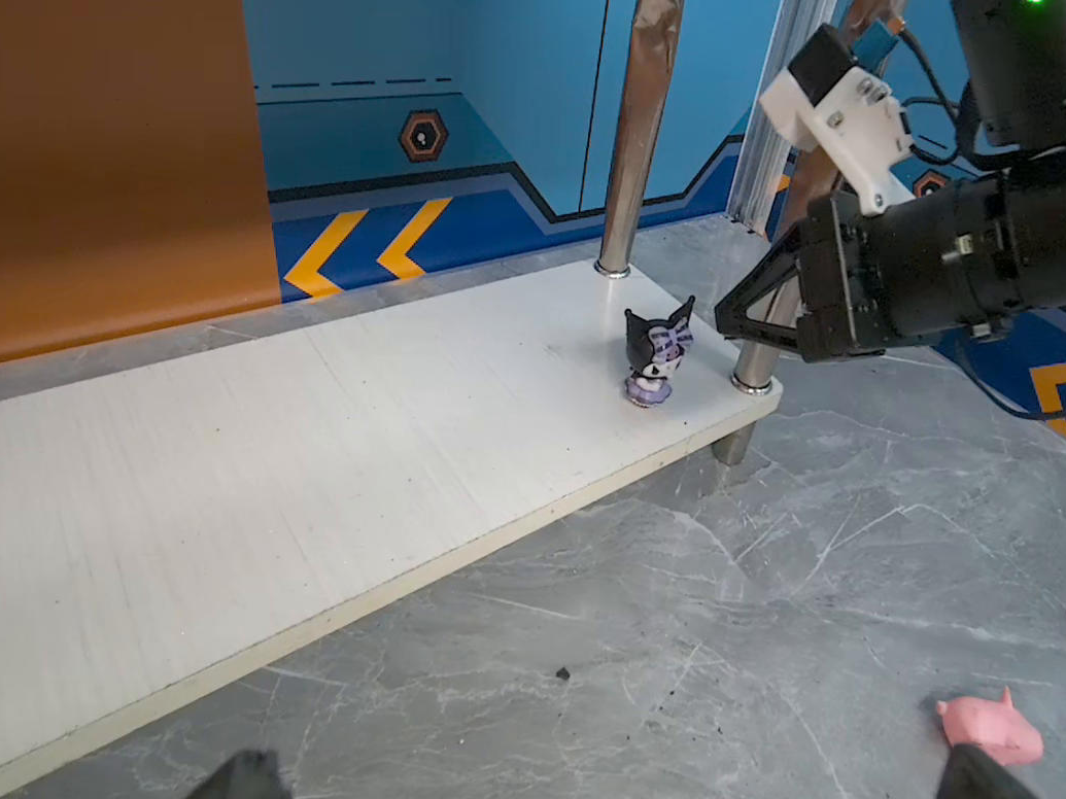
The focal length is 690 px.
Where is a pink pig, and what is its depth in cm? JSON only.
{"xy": [986, 723], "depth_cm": 36.3}
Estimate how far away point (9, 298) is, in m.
0.48
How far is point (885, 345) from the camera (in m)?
0.31
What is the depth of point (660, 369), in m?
0.42
